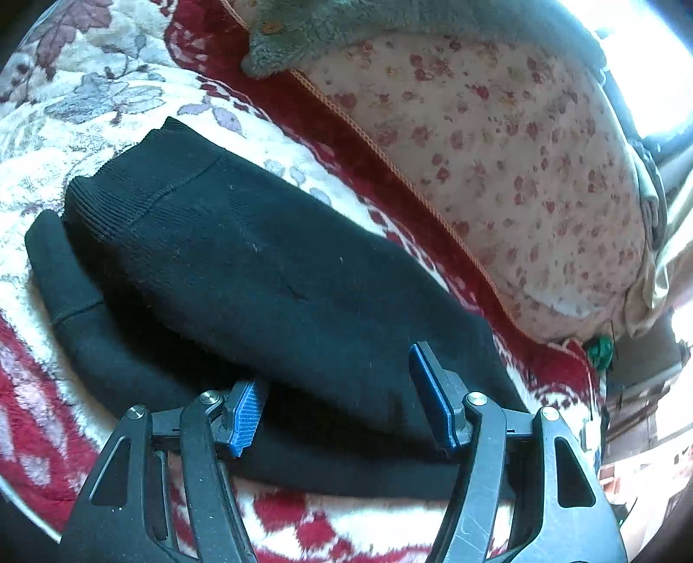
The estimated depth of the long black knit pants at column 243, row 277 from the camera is 0.10 metres.
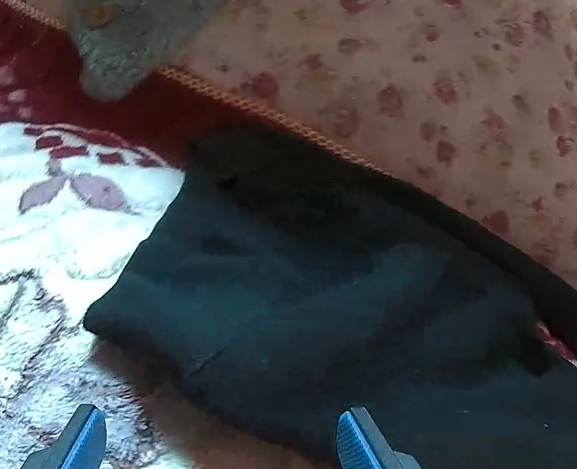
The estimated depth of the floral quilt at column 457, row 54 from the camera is 0.35 metres.
